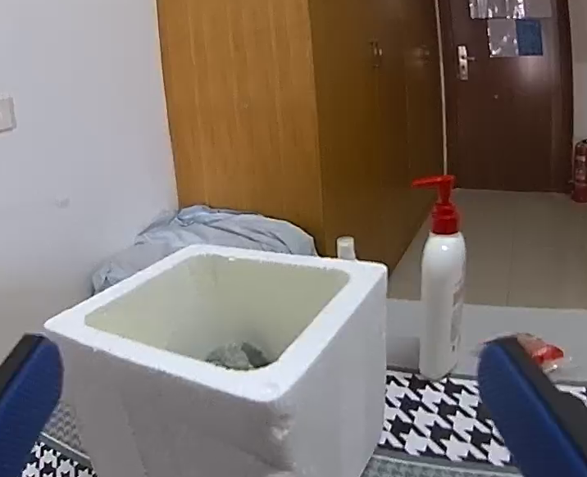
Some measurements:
From the camera's point of view, is the pump bottle @ (440,284) or the surface at (301,47) farther away? Answer in a sentence. Between the pump bottle @ (440,284) and the surface at (301,47), the one that lies farther from the camera is the surface at (301,47).
From the camera's point of view, is the foam box @ (226,398) or the grey cloth @ (234,354) farther away? Answer in a sentence. Between the foam box @ (226,398) and the grey cloth @ (234,354), the one that lies farther from the camera is the grey cloth.
From the camera's point of view, is the surface at (503,290) or the surface at (99,174) farther away? Answer in a sentence. Between the surface at (503,290) and the surface at (99,174), the one that lies farther from the camera is the surface at (503,290).
From the camera's point of view, is the surface at (398,47) or the surface at (193,83) farther away? Answer in a sentence. Between the surface at (398,47) and the surface at (193,83), the one that lies farther from the camera is the surface at (398,47).
From the camera's point of view, is the surface at (1,346) or the surface at (285,15) farther away? Answer in a sentence. Between the surface at (1,346) and the surface at (285,15), the one that lies farther from the camera is the surface at (285,15).
